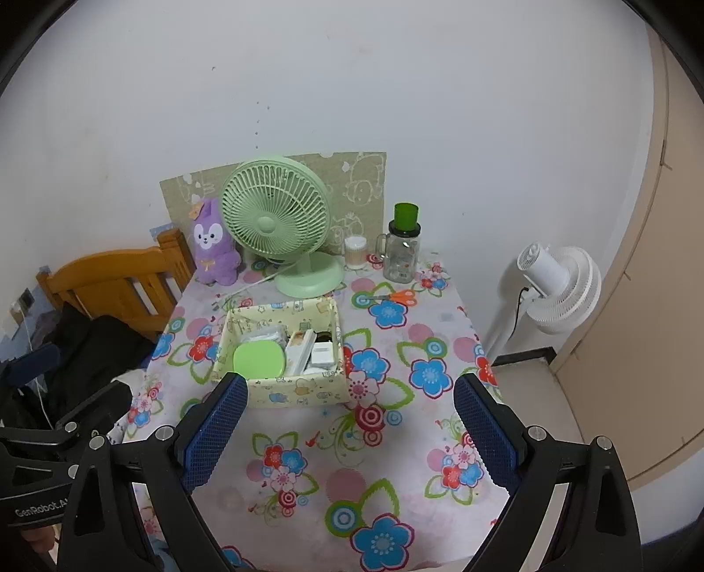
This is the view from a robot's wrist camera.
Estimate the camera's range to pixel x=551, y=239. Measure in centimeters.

Roughly 73.8 cm from the viewpoint.

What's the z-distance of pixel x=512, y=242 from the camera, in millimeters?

It's 747 mm away.

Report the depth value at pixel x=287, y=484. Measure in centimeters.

Looks like 32.1 cm.

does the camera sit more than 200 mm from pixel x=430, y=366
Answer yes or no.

Yes.

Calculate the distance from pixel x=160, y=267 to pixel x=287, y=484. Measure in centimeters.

The distance is about 70.2 cm.

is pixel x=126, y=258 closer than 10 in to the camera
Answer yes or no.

No.

